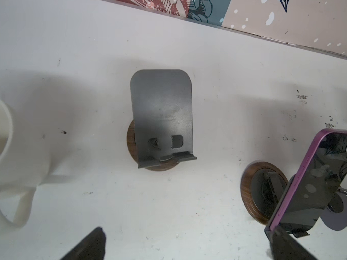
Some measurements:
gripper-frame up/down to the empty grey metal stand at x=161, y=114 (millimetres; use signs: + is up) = +20
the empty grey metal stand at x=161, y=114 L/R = left
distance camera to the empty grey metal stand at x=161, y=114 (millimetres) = 197
